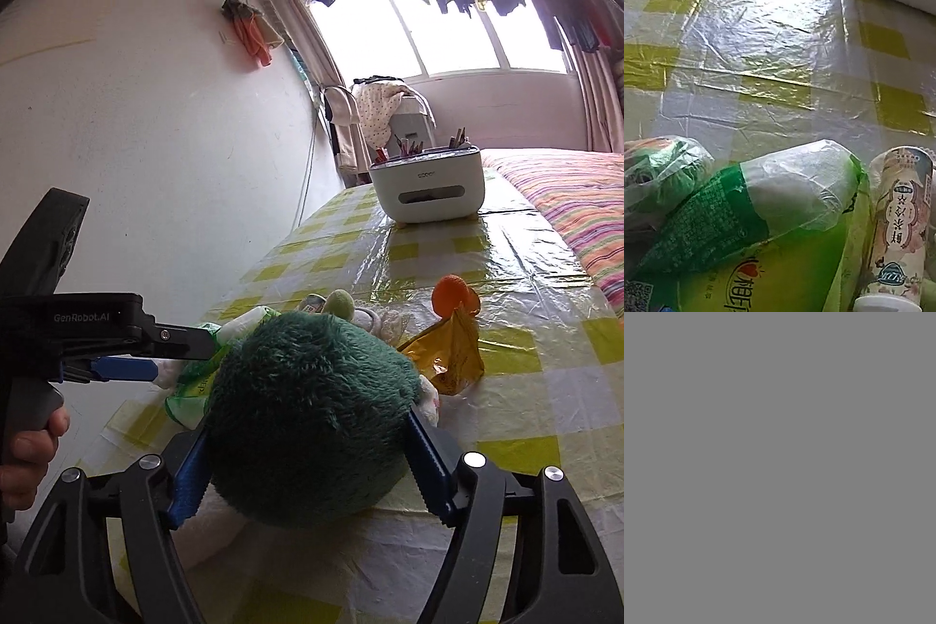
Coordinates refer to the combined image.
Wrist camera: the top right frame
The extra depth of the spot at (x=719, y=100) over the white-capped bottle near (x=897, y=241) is 11.4 cm.
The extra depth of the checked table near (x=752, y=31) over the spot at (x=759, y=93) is 5.0 cm.
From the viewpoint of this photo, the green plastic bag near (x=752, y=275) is 14.9 cm away.
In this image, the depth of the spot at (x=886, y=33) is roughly 37.7 cm.
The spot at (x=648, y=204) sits 14.7 cm from the camera.
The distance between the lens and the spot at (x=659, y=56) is 28.0 cm.
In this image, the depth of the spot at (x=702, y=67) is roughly 28.0 cm.
